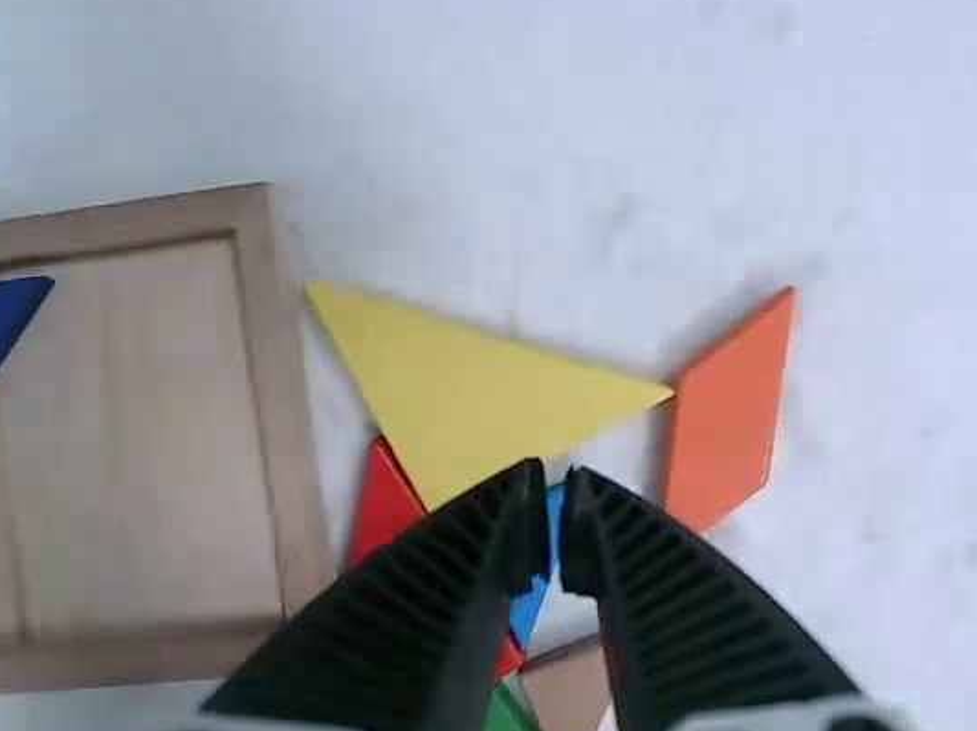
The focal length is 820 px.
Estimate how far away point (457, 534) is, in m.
0.112
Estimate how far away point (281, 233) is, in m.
0.212
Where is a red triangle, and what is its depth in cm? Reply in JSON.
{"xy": [391, 510], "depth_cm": 20.8}
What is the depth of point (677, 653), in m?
0.090
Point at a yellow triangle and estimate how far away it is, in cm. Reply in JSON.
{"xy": [464, 400], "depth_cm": 20.4}
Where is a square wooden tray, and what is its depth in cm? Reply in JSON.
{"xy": [154, 541], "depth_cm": 21.8}
